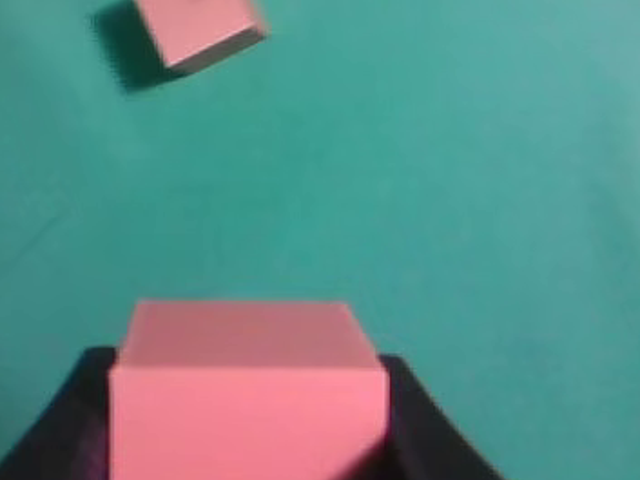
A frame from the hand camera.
* **estimated depth of pixel [528, 430] (centimeters):** 29.6
* **sensor-to-table @ [606, 209] distance (centimeters):** 28.7
* **the group @ [191, 4] depth (centimeters):** 26.4
* **farther from camera (pixel [405, 477] vs pixel [318, 256]):** pixel [318, 256]
